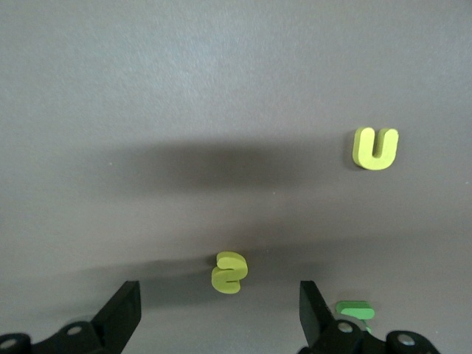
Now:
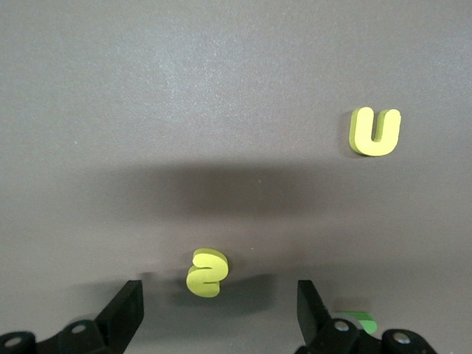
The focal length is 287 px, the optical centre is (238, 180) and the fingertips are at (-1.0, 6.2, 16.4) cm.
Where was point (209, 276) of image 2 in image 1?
[231, 276]
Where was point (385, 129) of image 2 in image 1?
[384, 147]
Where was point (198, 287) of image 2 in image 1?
[221, 285]
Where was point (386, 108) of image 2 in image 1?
[385, 126]
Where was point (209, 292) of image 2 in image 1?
[231, 289]
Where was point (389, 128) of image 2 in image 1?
[388, 146]
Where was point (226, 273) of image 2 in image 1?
[245, 274]
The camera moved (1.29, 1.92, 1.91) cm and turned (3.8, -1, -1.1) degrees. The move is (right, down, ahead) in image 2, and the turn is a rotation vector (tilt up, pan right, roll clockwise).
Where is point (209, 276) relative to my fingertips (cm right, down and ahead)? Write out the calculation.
Same point in image 1: (231, 276)
Lens distortion: small
With the camera's turn undone = (231, 276) rotated by (-3.8, 1, 1.1) degrees = (234, 298)
Shift in x = 234 - 209 = 25 px
Pixels from centre = 234 - 238 = -4 px
Depth = (focal length × move right - pixels from centre × move ahead) / shift = (287 × 1.29 - (-4) × 1.91) / 25 = (370.23 - (-7.64)) / 25 = 377.87 / 25 = 15.1 cm
Right of the camera = (x - centre x) × depth / focal length = (209 - 238) × 15.1 / 287 = -1.5 cm
Down from the camera = (y - centre y) × depth / focal length = (276 - 180) × 15.1 / 287 = 5.1 cm
From the fingertips = (right, down, depth) - fingertips = (-1.5, 5.1, 15.1) - (-1.0, 6.2, 16.4) = (-0.5, -1.1, -1.3) cm
Between the fingers? maybe
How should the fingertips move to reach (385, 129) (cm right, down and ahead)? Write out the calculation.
Same point in image 1: (384, 147)
Lens distortion: small
With the camera's turn undone = (384, 147) rotated by (-3.8, 1, 1.1) degrees = (390, 169)
Shift in y = 169 - 129 = 40 px
Pixels from centre = 169 - 180 = -11 px
Depth = (focal length × move down - pixels from centre × move ahead) / shift = (287 × 1.92 - (-11) × 1.91) / 40 = (551.04 - (-21.01)) / 40 = 572.05 / 40 = 14.3 cm
Right of the camera = (x - centre x) × depth / focal length = (385 - 238) × 14.3 / 287 = 7.3 cm
Down from the camera = (y - centre y) × depth / focal length = (129 - 180) × 14.3 / 287 = -2.5 cm
From the fingertips = (right, down, depth) - fingertips = (7.3, -2.5, 14.3) - (-1.0, 6.2, 16.4) = (8.3, -8.7, -2.1) cm
Between the fingers? no
